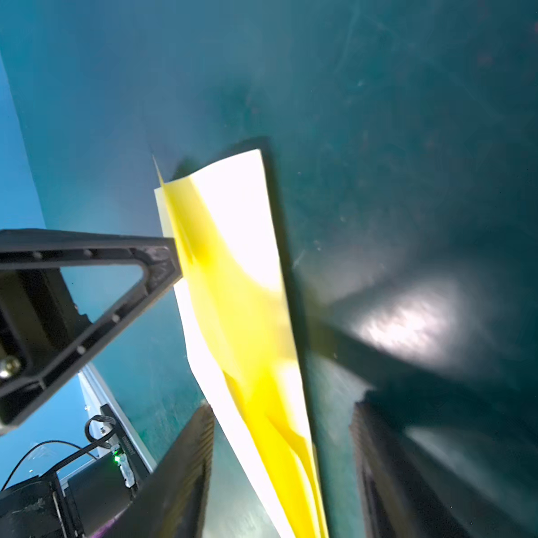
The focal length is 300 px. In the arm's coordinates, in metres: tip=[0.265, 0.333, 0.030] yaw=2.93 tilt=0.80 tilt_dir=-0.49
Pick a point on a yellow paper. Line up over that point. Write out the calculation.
Yellow paper: at (215, 210)
Going straight down, the gripper lands at: (312, 391)
Offset right in the picture ≈ -0.046 m
Offset up in the picture ≈ 0.057 m
Picture right, in the arm's axes = (cos(yaw), sin(yaw)) = (cos(2.93), sin(2.93)) = (-0.978, 0.210)
Picture up, in the arm's axes = (-sin(yaw), cos(yaw)) = (-0.210, -0.978)
Move = offset right × picture right + offset up × picture up = -0.046 × (-0.978, 0.210) + 0.057 × (-0.210, -0.978) = (0.033, -0.065) m
Goal = tip + move = (0.265, 0.333) + (0.033, -0.065) = (0.298, 0.268) m
Distance to move = √(0.033² + (-0.065)²) = 0.073 m
Lined up before moving (within 0.02 m)? 0.073 ≥ 0.02, so no
